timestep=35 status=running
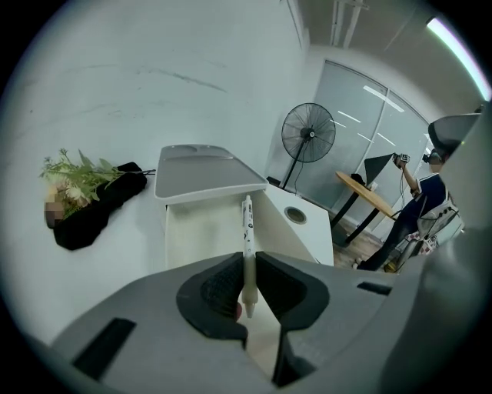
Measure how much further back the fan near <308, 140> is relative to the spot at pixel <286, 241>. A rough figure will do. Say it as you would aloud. One hundred twenty-four centimetres
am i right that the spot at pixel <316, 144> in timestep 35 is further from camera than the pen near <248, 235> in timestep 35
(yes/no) Yes
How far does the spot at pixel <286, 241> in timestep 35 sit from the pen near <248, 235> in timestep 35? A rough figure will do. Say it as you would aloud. Nine centimetres
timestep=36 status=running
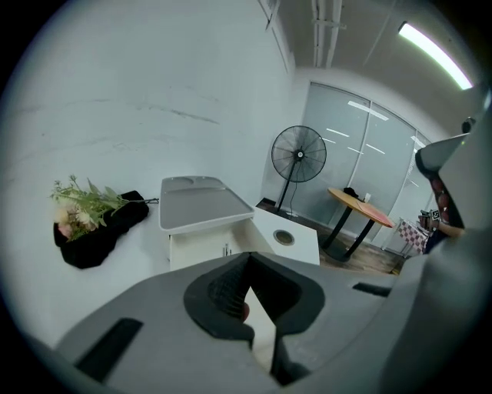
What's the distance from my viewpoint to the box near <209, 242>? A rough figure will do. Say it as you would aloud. Twenty-four centimetres
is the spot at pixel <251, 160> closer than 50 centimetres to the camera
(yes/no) No
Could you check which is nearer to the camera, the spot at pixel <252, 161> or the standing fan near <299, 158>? The spot at pixel <252, 161>
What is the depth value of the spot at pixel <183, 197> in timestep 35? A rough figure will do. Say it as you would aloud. Fourteen centimetres
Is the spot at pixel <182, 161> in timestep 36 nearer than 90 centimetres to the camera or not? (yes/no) Yes
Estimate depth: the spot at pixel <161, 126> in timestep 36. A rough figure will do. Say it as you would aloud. Thirty-two centimetres
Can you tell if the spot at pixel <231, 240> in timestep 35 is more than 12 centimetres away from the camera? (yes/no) Yes
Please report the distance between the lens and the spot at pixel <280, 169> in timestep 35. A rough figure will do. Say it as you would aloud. Two hundred twelve centimetres
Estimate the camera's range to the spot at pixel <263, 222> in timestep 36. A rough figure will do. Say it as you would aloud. Thirty-nine centimetres
